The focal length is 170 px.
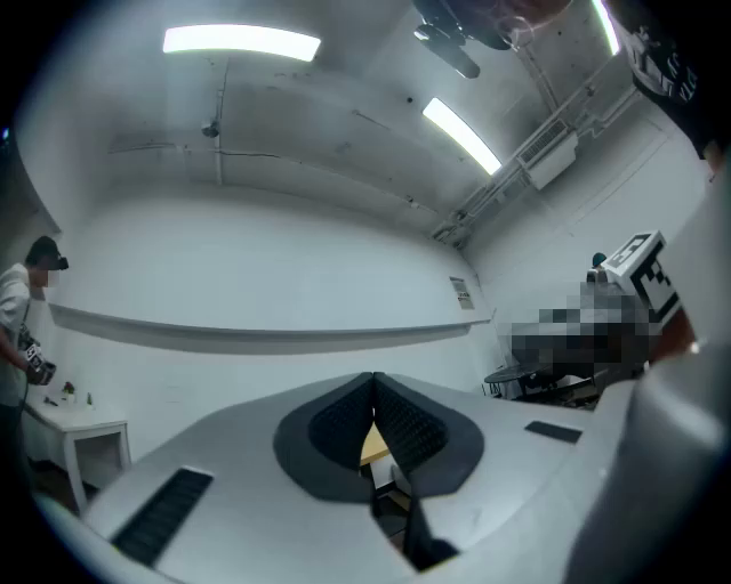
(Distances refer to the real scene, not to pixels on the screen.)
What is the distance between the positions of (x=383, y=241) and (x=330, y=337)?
1401 mm

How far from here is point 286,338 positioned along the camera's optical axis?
4.213 feet

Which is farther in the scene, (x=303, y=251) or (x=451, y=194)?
(x=451, y=194)

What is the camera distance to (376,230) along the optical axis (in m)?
2.253

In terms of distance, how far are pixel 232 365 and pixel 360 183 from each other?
218.0 centimetres

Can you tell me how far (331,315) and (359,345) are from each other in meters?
0.403

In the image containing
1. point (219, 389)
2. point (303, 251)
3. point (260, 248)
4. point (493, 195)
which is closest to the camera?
point (219, 389)

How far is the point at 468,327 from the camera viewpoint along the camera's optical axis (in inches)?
93.97

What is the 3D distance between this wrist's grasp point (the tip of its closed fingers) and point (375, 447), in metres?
0.946

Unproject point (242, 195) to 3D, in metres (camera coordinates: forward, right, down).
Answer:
(1.535, -1.394, -1.062)

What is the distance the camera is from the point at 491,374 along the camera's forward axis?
174.4 cm

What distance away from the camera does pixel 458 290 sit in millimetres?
2521

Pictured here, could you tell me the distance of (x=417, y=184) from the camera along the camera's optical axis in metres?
2.117

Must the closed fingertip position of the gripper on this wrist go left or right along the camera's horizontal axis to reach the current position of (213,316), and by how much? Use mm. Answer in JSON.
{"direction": "left", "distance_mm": 1079}

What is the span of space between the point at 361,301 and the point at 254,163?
1904 mm

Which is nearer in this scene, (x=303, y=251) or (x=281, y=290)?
(x=281, y=290)

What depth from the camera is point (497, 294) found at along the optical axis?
2620 millimetres

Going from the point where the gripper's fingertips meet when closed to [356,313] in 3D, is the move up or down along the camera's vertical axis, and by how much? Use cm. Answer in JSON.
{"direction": "down", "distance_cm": 15.1}

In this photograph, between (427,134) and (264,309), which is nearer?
(264,309)

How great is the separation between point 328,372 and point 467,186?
3.044 metres

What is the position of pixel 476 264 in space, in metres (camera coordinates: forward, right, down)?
(3.060, 2.169, -0.519)

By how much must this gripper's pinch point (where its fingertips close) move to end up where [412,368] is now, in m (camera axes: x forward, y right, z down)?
(1.558, 0.465, 0.770)

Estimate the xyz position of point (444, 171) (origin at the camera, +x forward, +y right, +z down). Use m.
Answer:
(1.964, 1.059, -1.625)

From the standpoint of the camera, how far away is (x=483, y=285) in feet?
9.467

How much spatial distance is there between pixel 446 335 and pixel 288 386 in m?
1.926

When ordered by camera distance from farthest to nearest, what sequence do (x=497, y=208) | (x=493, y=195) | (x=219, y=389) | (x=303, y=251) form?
(x=497, y=208) → (x=493, y=195) → (x=303, y=251) → (x=219, y=389)

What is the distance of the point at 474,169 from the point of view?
6.299 feet
